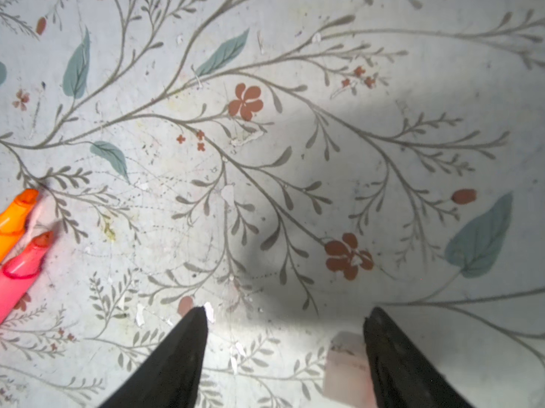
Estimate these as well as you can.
Q: Would a rightward sideways sweep of the gripper, in the camera's view, be the direction that could clip the pink-red pen at pixel (x=12, y=281)?
A: no
Q: Splitting the image down the middle, would the right piece hold more or less of the pink-red pen at pixel (x=12, y=281) than the left piece?
A: less
